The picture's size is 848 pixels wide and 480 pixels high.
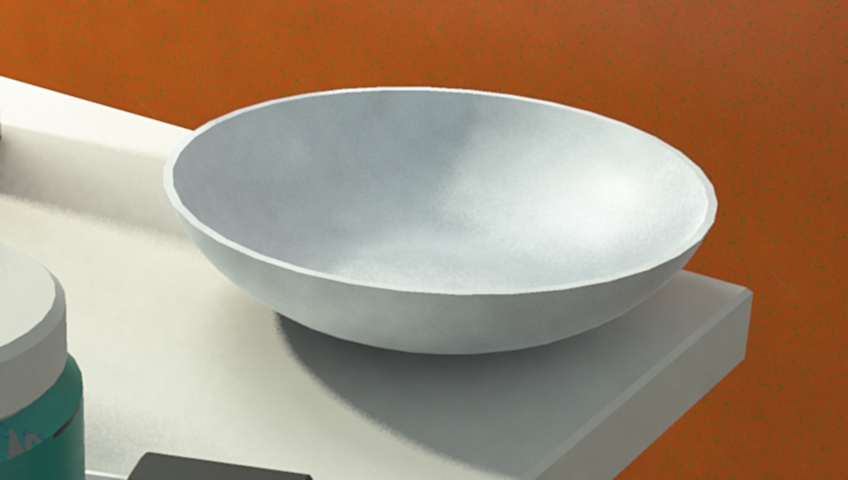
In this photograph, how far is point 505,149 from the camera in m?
0.706

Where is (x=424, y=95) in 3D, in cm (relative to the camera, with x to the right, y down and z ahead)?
(0.0, -5.4, 71.1)

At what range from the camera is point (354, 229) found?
68.3cm

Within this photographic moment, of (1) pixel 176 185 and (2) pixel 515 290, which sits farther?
(1) pixel 176 185

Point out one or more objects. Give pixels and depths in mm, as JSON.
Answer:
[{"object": "bowl", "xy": [438, 214], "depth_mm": 695}]

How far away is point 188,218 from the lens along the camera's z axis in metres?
0.587

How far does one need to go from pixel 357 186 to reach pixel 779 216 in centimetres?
22.3

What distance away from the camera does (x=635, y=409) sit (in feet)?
1.962

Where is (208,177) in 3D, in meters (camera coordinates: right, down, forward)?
(-0.074, -0.022, 0.654)

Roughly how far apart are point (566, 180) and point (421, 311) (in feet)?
0.511

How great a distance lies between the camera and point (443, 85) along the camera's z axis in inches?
35.47

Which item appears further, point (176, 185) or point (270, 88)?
point (270, 88)

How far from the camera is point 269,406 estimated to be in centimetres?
57.0

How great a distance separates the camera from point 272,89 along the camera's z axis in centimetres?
95.7

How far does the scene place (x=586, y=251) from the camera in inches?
26.23

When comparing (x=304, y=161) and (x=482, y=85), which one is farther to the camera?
(x=482, y=85)

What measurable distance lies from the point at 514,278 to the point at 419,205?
59 millimetres

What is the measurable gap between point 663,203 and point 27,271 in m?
0.329
